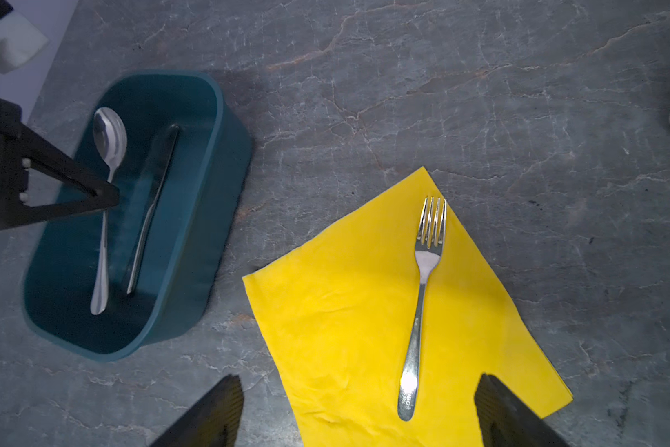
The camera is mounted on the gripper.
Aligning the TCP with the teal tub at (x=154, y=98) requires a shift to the left.
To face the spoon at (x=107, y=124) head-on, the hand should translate 21.2 cm left and 5.9 cm up.
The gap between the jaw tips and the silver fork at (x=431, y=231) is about 16.5 cm.
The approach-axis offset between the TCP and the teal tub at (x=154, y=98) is 27.1 cm.
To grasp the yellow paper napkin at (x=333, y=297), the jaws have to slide left.
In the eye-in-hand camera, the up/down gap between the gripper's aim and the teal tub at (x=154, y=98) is 7.5 cm up.
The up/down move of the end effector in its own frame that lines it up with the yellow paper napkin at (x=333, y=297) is 7.1 cm down.
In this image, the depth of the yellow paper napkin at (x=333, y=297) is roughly 24.5 cm.
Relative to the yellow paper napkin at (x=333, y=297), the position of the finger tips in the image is lower.
